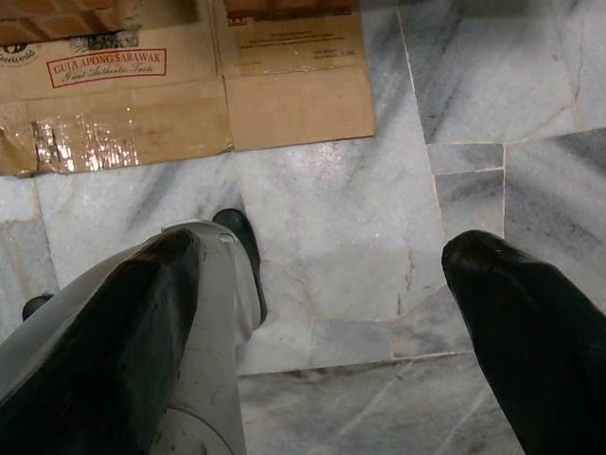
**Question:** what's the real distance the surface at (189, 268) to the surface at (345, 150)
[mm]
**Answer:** 550 mm

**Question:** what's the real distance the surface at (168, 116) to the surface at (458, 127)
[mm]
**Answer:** 467 mm

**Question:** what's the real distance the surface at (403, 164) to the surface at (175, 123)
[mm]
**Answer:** 368 mm

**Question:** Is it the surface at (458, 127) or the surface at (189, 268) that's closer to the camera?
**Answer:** The surface at (189, 268)

